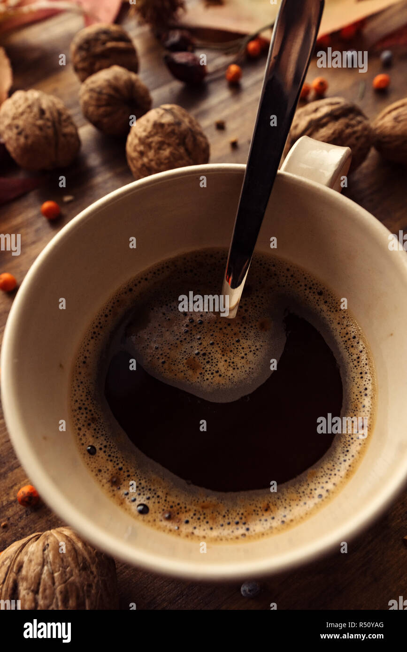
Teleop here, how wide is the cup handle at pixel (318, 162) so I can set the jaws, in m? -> 0.013 m
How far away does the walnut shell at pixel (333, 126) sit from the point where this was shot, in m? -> 0.327 m
